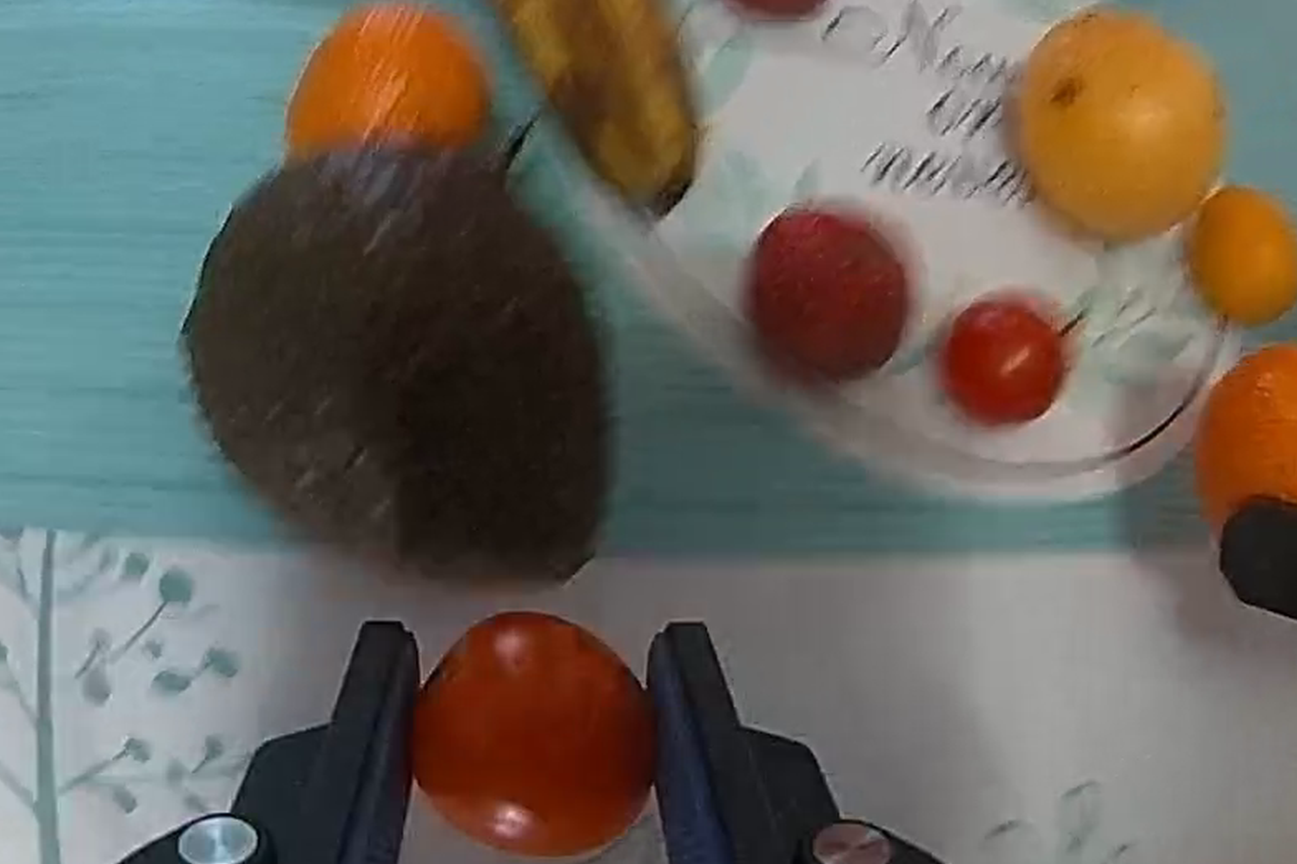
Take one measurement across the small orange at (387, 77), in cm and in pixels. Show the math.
Physical size ≈ 3.4 cm
Endpoints: (296, 85), (487, 70)
Size in the image = √((487 - 296)² + (85 - 70)²) = 192 px
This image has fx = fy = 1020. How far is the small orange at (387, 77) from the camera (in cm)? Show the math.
Distance = focal length · physical size / size in the image = 1020 · 3.4 / 192 = 18.1 cm
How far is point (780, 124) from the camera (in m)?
0.220
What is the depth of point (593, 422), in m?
0.144
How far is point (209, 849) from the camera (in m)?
0.072
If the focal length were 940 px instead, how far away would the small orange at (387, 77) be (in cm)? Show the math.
Distance = focal length · physical size / size in the image = 940 · 3.4 / 192 = 16.6 cm
